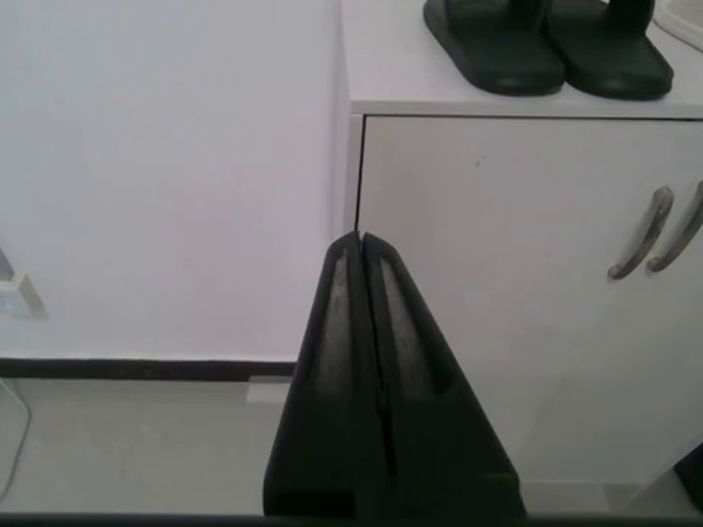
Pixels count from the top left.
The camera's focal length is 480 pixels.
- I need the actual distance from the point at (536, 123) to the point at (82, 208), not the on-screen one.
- Approximately 58.3cm.
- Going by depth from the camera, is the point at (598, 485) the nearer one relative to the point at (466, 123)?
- No.
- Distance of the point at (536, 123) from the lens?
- Approximately 30.0cm.
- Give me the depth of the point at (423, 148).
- Approximately 30.4cm.
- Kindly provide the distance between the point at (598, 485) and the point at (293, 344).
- Approximately 55.9cm.
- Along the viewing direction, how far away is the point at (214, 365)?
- Approximately 87.6cm.
